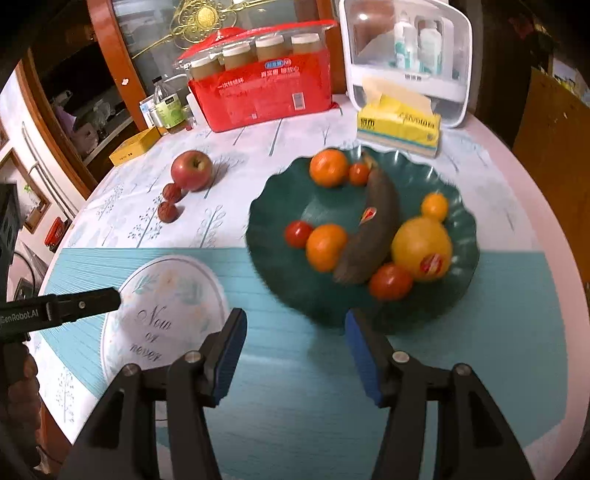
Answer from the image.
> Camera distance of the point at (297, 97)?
0.380 meters
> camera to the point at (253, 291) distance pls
0.210 meters
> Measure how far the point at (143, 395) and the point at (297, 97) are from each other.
0.497 meters
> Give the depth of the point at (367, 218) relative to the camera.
0.187 meters
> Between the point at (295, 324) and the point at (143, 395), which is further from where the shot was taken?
The point at (295, 324)
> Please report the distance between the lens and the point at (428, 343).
0.154 meters
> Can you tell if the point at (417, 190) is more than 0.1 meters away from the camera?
Yes
